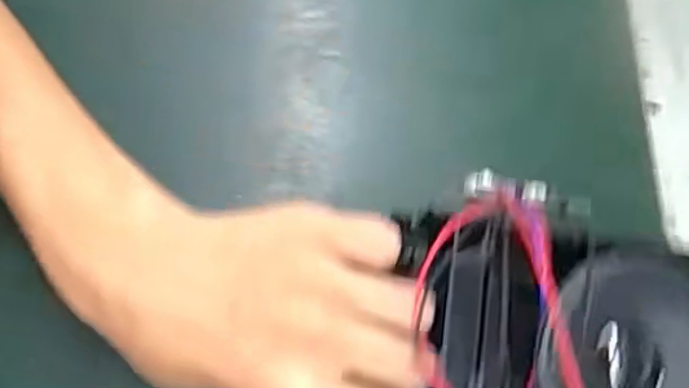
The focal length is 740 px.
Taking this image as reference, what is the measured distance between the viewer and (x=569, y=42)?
41.0cm

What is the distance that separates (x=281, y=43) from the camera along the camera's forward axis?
1.330ft

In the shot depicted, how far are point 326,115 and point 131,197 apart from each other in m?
0.151

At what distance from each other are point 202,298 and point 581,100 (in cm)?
24.2

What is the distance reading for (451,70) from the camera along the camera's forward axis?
0.410 metres

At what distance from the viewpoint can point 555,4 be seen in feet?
1.369

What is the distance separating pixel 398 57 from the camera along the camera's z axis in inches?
16.17

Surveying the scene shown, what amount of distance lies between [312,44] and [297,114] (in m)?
0.041

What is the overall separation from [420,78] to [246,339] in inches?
8.08

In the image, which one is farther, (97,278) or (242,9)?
(242,9)

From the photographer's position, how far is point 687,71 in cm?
41.9

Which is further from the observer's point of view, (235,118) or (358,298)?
(235,118)

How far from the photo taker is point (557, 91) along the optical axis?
0.404m

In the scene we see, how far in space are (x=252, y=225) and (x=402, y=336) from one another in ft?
0.217

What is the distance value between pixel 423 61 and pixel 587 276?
17.8 cm

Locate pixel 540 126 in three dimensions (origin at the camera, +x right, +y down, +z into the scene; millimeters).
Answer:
(103, -37, 400)

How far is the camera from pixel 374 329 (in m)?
0.268

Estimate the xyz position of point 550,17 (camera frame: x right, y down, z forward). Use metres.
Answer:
(0.114, -0.099, 0.414)

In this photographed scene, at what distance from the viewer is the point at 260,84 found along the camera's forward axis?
0.399 metres

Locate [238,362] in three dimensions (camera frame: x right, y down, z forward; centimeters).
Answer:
(-3.6, 5.6, 25.4)

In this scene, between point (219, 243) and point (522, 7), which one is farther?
point (522, 7)
